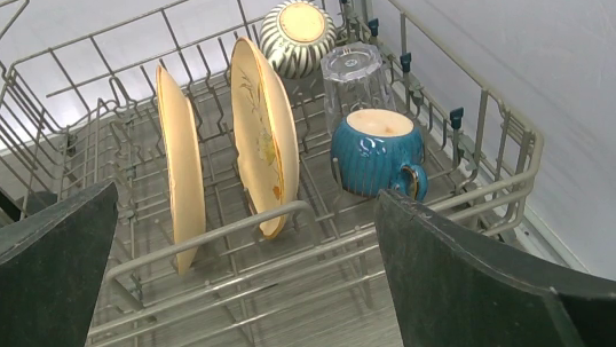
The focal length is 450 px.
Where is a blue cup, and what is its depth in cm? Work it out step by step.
Location: (376, 142)
Edge pixels: (331, 150), (421, 156)
Size in pixels = sqrt((421 - 331)**2 + (156 - 150)**2) = 90 px
True size ~ 8.1 cm
Depth = focal length * true size / size in pixels = 450 * 8.1 / 90 = 40.5 cm
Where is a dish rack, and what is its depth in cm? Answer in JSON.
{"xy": [245, 280], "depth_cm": 30.3}
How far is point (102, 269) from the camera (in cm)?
13.8
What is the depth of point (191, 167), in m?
0.361
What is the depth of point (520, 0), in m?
0.393
